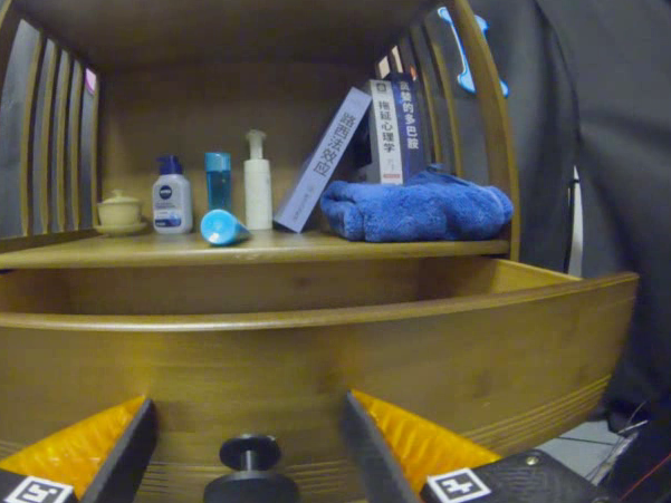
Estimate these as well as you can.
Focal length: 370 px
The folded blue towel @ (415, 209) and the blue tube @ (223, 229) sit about 0.17 metres from each other.
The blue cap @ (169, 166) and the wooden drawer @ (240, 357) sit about 0.49 metres from each other.
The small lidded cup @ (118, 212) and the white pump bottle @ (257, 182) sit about 0.23 metres from each other.
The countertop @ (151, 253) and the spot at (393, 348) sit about 0.22 metres from each other.
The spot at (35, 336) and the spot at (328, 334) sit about 0.13 metres from each other.
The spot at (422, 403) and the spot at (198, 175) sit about 0.59 metres from each other.
